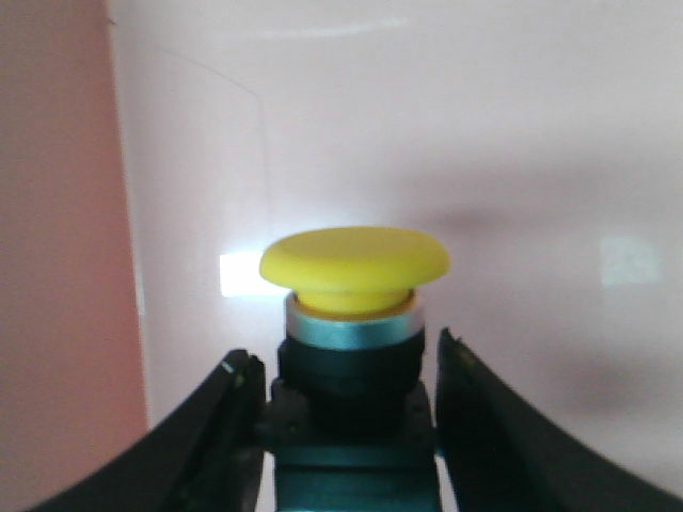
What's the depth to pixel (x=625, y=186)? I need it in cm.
19.5 centimetres
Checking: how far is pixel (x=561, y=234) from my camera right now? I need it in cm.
19.8 centimetres
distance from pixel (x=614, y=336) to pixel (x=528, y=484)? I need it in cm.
15.0 centimetres
